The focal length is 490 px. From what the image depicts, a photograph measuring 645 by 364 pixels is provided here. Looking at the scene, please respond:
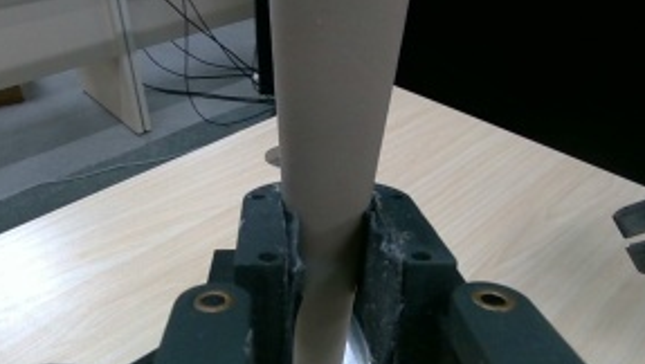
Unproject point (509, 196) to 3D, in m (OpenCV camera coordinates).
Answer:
(0.198, 0.016, 0.538)

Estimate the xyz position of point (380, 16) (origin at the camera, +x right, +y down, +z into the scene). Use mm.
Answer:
(8, -23, 68)

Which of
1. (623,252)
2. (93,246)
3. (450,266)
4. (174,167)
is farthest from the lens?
(174,167)

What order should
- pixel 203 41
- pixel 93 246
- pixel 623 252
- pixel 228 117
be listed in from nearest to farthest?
pixel 93 246 < pixel 623 252 < pixel 228 117 < pixel 203 41

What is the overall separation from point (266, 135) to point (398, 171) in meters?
0.174

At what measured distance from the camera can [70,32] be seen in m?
1.393

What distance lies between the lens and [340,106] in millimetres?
76

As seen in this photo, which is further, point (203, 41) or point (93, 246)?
point (203, 41)

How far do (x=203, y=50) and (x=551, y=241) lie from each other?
1942 millimetres

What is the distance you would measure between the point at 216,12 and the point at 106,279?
4.945ft

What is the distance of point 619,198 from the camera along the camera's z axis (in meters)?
0.544

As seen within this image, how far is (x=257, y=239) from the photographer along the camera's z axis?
0.275ft

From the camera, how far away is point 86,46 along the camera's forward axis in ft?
4.741

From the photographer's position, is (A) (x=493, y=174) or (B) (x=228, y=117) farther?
(B) (x=228, y=117)

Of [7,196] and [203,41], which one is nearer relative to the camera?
[7,196]

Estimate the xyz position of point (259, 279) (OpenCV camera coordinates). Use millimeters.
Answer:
(-10, 15, 76)

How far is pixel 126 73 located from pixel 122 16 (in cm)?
19.3

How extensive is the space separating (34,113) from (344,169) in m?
2.057

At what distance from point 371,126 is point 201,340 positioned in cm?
4.2

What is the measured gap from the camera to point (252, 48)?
7.293 feet

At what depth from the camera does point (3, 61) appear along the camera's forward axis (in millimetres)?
1298

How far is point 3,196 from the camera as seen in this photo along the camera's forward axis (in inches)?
54.93

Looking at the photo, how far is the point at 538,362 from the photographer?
6.0cm
